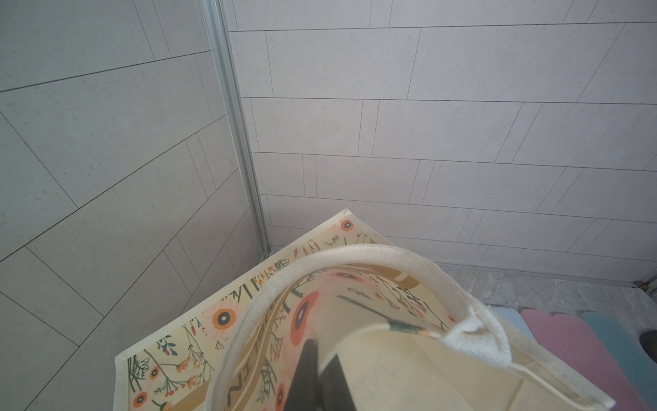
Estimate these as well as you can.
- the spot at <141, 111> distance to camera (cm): 35
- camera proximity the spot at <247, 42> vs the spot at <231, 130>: spot at <247, 42>
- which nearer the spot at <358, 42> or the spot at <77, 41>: spot at <77, 41>
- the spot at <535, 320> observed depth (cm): 58
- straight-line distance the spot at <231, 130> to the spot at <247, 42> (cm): 18
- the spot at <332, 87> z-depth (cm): 52
